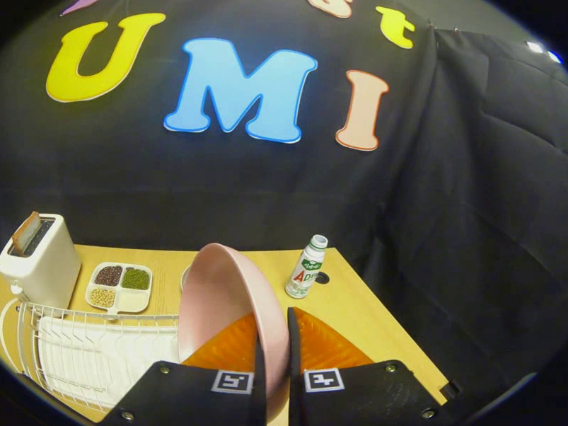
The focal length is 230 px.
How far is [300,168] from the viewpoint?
65.6cm

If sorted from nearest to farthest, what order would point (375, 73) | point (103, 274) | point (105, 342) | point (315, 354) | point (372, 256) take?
point (315, 354) < point (105, 342) < point (103, 274) < point (375, 73) < point (372, 256)

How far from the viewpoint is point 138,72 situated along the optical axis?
0.366 meters

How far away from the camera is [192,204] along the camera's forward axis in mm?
597

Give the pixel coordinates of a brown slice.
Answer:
[25, 232]

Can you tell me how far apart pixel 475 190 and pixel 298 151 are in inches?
24.62

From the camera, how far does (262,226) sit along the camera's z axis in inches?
28.07

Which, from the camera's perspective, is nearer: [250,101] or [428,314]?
[250,101]

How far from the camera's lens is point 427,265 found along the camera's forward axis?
73.1 centimetres

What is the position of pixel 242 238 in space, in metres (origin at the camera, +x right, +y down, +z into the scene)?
(-0.128, 0.092, 0.709)

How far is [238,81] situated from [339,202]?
533 mm

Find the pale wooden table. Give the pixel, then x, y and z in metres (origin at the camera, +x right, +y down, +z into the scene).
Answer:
[357, 302], at (0.209, 0.288, 0.586)

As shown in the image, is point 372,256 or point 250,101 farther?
point 372,256

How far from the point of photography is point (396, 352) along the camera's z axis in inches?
16.46

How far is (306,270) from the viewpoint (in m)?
0.510

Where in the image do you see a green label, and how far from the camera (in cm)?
(306, 265), 50.5 cm

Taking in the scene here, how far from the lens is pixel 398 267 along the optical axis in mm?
845

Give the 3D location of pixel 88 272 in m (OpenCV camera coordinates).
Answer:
(-0.504, 0.171, 0.421)

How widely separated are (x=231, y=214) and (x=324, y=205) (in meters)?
0.304

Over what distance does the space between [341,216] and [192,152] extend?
55.0 centimetres
